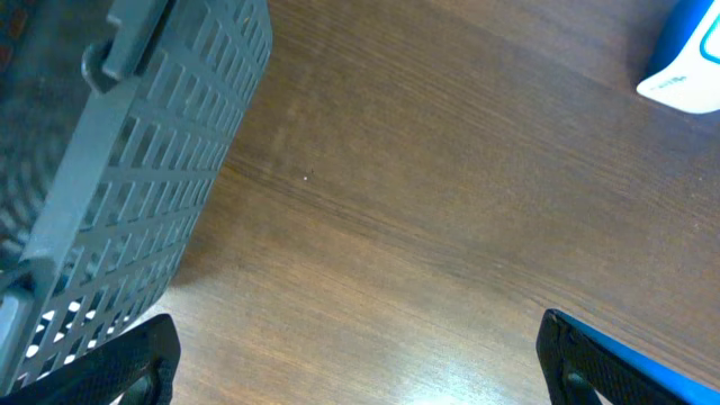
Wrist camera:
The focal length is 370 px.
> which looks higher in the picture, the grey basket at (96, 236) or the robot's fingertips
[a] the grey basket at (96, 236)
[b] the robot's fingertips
[a]
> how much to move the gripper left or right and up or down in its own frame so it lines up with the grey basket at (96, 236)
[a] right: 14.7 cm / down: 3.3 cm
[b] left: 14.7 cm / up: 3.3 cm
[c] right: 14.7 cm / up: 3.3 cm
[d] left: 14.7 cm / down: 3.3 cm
[d]
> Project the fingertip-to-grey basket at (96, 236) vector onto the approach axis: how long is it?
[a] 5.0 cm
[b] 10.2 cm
[b]
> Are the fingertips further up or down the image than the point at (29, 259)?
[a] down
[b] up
[a]
